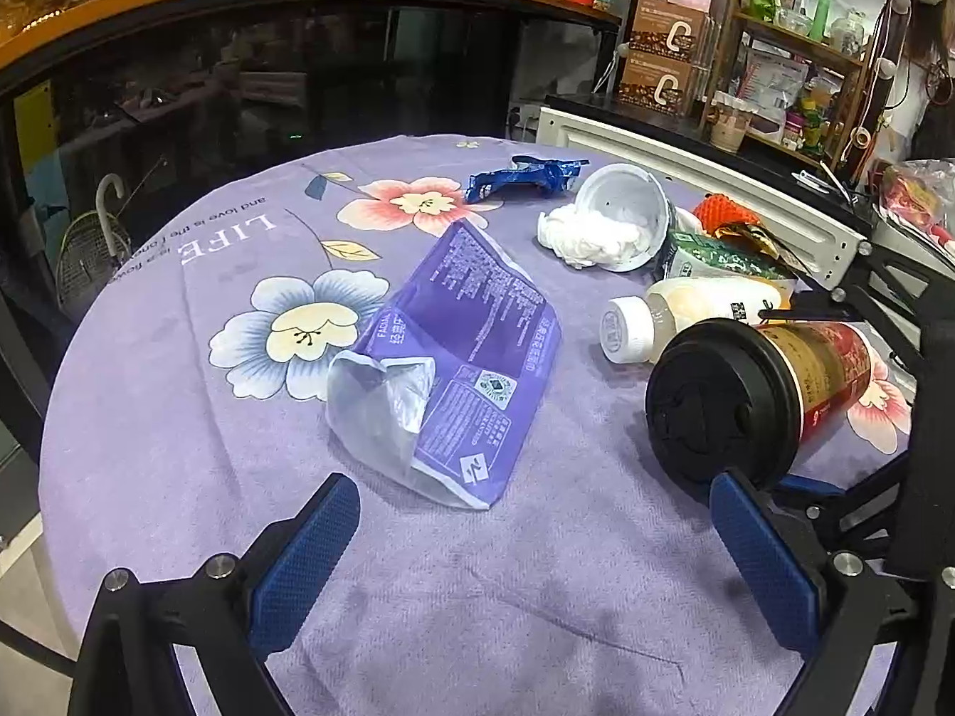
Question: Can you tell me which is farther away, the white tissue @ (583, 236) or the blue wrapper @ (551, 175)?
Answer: the blue wrapper

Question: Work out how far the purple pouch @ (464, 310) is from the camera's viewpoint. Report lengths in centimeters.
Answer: 24.1 cm

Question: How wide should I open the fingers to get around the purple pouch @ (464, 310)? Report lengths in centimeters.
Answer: 9.6 cm

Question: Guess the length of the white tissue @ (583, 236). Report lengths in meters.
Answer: 0.088 m

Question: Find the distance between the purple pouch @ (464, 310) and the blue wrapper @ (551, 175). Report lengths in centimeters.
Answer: 27.9 cm

